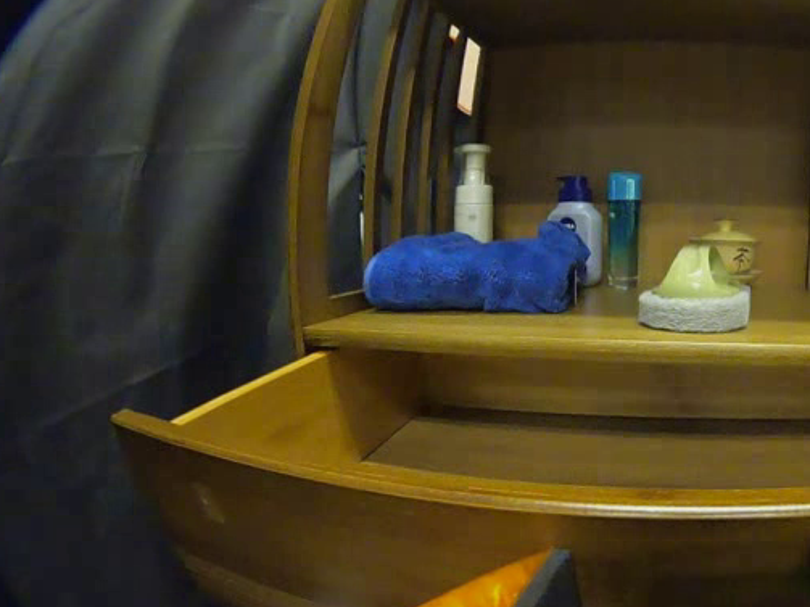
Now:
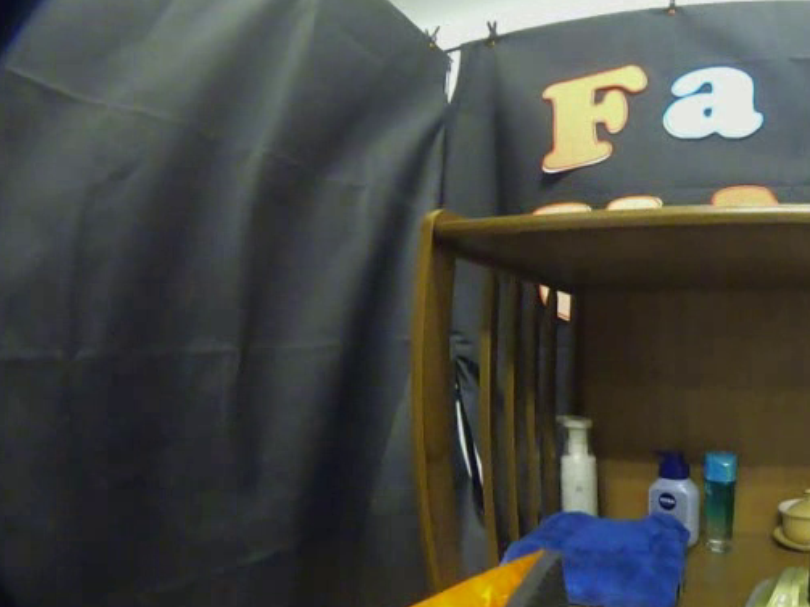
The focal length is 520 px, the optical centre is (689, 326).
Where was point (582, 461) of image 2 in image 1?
[477, 189]
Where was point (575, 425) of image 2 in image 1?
[473, 150]
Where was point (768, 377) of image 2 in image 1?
[676, 118]
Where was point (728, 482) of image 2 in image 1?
[633, 203]
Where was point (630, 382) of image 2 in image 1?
[534, 129]
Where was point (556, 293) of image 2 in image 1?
[466, 39]
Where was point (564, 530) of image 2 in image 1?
[453, 245]
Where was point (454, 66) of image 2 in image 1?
out of view
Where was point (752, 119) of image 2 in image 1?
out of view
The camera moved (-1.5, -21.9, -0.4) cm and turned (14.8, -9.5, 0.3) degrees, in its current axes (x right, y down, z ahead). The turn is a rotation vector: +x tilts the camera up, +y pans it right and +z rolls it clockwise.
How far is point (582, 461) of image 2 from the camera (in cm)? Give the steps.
Same point in image 1: (477, 189)
Lens distortion: too large to triangulate
Depth ≈ 63.4 cm
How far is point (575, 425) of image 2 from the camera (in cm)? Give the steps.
Same point in image 1: (473, 150)
Lens distortion: too large to triangulate
Depth ≈ 63.2 cm
